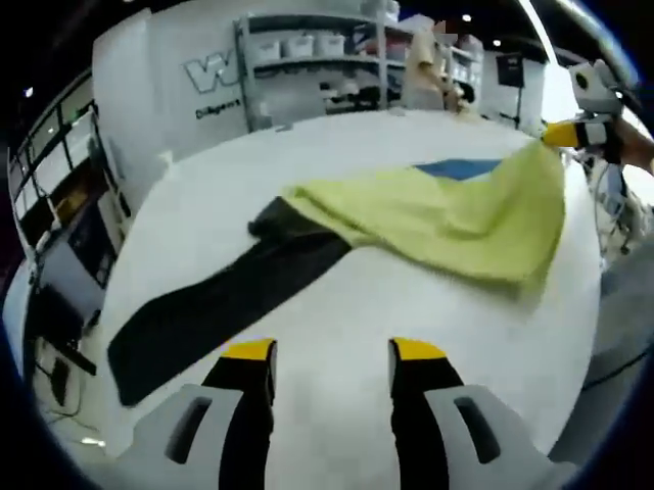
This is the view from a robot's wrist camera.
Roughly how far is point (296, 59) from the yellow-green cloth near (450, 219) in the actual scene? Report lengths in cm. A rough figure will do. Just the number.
213

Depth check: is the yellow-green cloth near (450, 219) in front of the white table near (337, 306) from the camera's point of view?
No

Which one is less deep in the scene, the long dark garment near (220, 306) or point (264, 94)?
long dark garment near (220, 306)

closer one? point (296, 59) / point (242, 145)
point (242, 145)

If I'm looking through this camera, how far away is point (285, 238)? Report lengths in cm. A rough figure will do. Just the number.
24

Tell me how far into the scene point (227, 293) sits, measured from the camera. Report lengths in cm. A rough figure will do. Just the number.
19

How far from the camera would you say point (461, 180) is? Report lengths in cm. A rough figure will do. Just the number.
35

